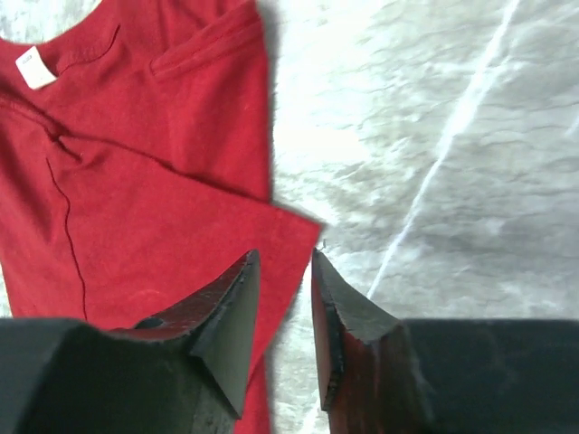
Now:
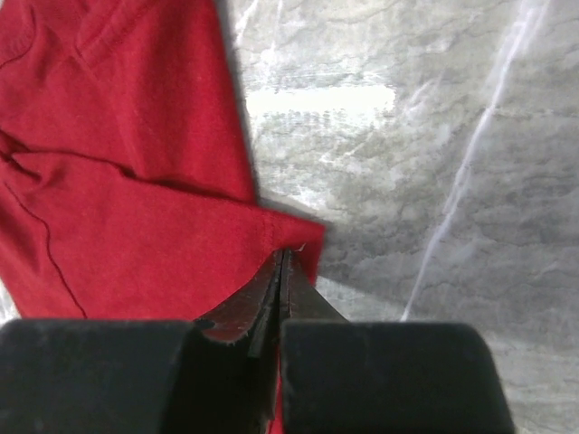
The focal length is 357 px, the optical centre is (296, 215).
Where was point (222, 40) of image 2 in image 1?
[267, 85]
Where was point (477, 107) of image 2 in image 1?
[431, 159]
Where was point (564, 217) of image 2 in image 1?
[476, 235]
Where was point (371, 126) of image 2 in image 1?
[362, 160]
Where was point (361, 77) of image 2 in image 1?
[361, 128]
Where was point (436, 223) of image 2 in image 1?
[397, 232]
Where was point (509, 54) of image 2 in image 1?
[452, 131]
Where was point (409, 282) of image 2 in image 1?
[373, 273]
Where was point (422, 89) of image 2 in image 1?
[399, 142]
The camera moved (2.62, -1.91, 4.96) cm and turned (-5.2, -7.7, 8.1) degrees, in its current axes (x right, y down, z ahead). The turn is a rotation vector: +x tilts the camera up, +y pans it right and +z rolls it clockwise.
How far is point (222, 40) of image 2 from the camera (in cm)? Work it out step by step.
Match in image 1: (267, 85)
Lens distortion: small
Corrected for the turn = (267, 85) rotated by (5.2, 7.7, -8.1) degrees = (294, 50)
Disparity in x = 294 - 222 = 72 px
Pixels from centre = 294 - 296 = -2 px
Depth = (focal length * move right - pixels from centre * move ahead) / disparity = (357 * 2.62 - (-2) * 4.96) / 72 = (935.34 - (-9.92)) / 72 = 945.26 / 72 = 13.1 cm
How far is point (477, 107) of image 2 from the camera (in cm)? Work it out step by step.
Match in image 1: (431, 159)
Lens distortion: small
Corrected for the turn = (431, 159) rotated by (5.2, 7.7, -8.1) degrees = (480, 97)
Disparity in y = 97 - 107 = -10 px
Pixels from centre = 97 - 215 = -118 px
Depth = (focal length * move down - pixels from centre * move ahead) / disparity = (357 * (-1.91) - (-118) * 4.96) / (-10) = (-681.87 - (-585.28)) / (-10) = -96.59 / (-10) = 9.7 cm
